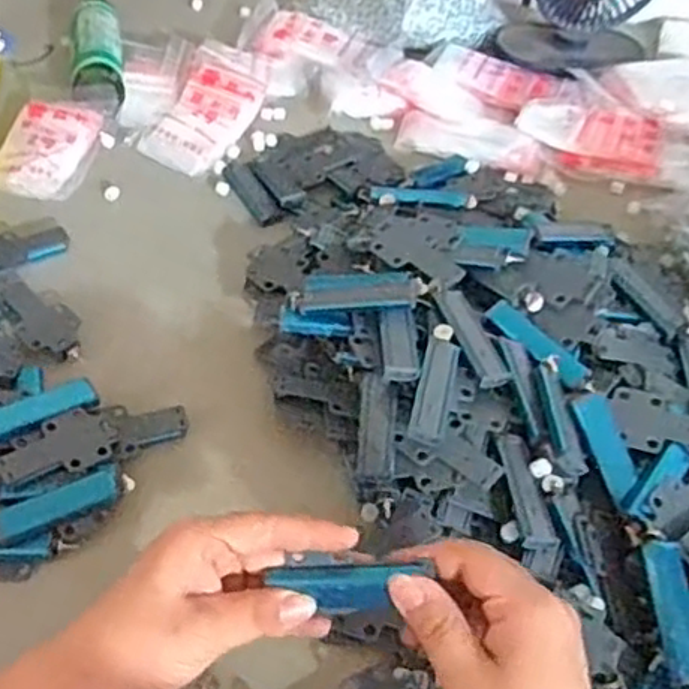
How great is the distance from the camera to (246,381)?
1.941ft

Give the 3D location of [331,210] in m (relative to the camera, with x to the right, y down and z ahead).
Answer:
(-0.015, -0.106, 0.697)

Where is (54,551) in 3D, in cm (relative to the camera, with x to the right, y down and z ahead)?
(-17.3, 12.4, 47.4)

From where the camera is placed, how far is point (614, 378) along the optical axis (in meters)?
0.600

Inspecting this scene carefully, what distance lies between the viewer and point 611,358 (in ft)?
2.001

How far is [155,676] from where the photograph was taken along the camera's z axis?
1.177 feet

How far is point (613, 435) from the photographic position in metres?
0.547

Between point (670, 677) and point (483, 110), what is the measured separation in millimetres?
549

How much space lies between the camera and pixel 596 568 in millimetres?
503

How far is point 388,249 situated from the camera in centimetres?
62.8

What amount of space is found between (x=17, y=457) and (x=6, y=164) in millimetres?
323

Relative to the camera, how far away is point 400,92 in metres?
0.832

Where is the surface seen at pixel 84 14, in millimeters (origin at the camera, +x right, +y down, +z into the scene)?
(-257, -320, 820)

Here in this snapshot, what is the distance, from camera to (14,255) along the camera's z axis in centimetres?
64.1
